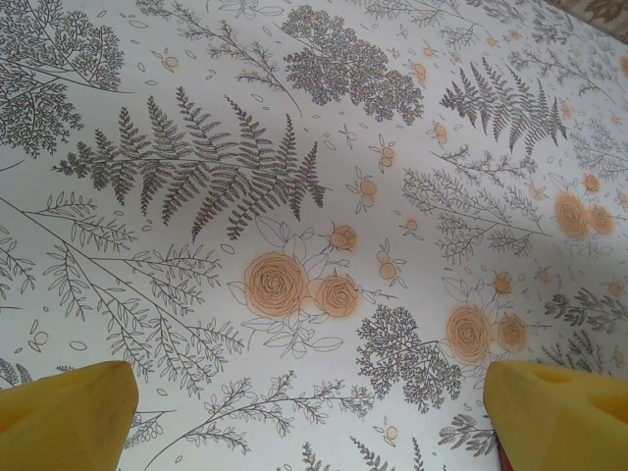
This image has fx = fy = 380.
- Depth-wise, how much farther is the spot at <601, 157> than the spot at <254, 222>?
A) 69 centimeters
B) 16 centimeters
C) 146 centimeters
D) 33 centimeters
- B) 16 centimeters
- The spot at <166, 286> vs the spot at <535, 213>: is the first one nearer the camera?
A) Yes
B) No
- A) Yes
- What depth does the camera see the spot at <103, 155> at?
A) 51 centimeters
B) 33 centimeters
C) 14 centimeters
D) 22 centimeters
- D) 22 centimeters
